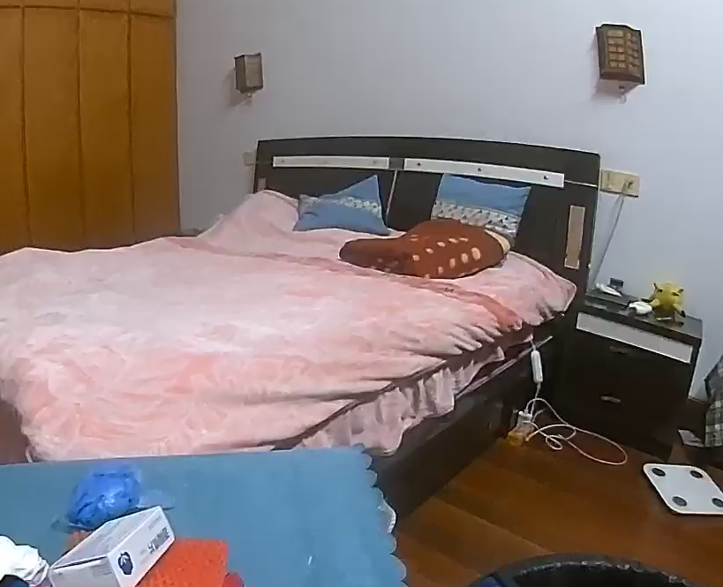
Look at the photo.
The blue crumpled bag near (104, 496) closer than pixel (638, 316)? Write 1 for yes and 0 for no.
1
The white box near (113, 558) closer than the white scale near (687, 492)? Write 1 for yes and 0 for no.
1
The nightstand near (634, 359) closer than the pink cover near (219, 333)? Write 1 for yes and 0 for no.
0
Pixel (209, 383) closer than pixel (175, 222)? Write 1 for yes and 0 for no.
1
